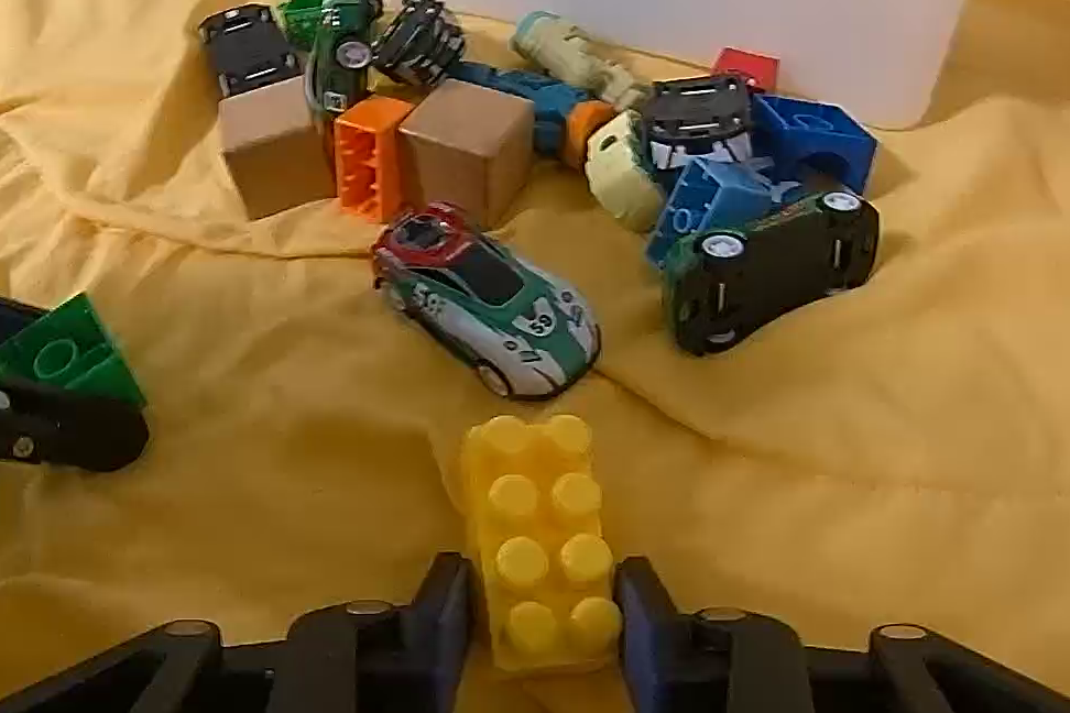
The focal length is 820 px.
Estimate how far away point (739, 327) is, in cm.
19.7
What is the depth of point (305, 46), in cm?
29.4
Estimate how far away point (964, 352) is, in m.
0.192
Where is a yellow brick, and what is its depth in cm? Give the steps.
Pixel: (544, 543)
Edge pixels: (513, 414), (559, 671)
Apparent size = √((559 − 513)² + (671 − 414)²) = 261 px
Actual size ≈ 4.5 cm
Distance from the camera = focal length × actual size / apparent size = 820 × 4.5 / 261 = 14.1 cm
